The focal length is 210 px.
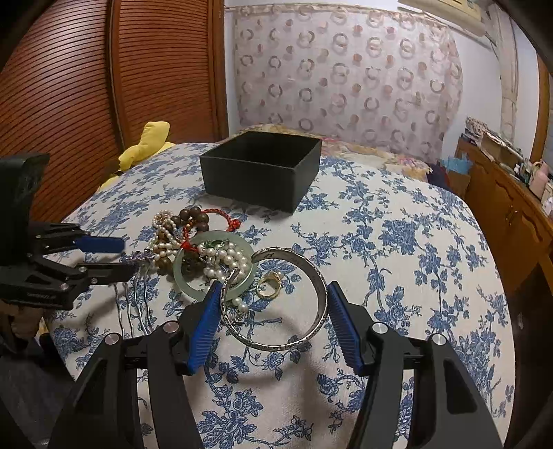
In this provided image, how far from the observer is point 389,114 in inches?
62.04

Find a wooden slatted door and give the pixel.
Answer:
(86, 86)

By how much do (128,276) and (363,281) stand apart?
0.210 meters

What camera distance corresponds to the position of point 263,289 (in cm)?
17.1

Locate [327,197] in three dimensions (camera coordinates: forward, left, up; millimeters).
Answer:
(275, -70, 47)

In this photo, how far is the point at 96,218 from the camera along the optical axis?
25.3 centimetres

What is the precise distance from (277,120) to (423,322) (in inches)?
90.82

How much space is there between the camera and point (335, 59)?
1.431 meters

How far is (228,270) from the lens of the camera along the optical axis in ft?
0.557

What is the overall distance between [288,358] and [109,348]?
11.1 cm

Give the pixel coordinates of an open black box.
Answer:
[259,180]

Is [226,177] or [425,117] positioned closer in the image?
[226,177]

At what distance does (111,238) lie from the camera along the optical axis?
0.594 ft

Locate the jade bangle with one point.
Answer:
(187,276)

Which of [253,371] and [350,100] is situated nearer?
[253,371]

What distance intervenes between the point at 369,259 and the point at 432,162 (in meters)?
2.180

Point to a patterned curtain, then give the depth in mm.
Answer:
(346,76), 1510 mm

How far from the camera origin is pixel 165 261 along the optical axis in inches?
7.03

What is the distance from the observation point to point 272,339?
138mm

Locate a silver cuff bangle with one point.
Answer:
(311, 273)

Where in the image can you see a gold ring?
[270,285]

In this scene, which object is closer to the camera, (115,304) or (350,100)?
(115,304)

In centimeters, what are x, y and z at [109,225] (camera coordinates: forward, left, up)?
(23.8, 23.9, 1.1)
